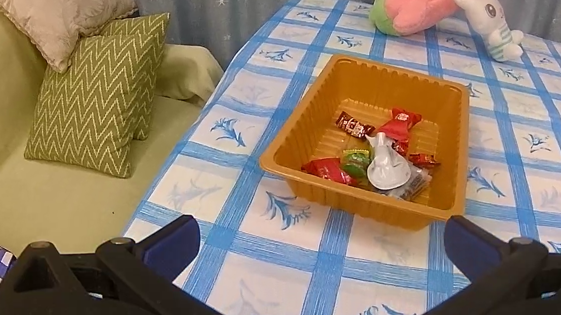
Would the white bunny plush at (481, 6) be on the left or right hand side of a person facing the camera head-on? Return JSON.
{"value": "left"}
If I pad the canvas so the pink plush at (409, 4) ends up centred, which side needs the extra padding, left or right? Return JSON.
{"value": "right"}
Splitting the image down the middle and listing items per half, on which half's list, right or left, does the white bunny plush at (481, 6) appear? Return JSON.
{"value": "right"}
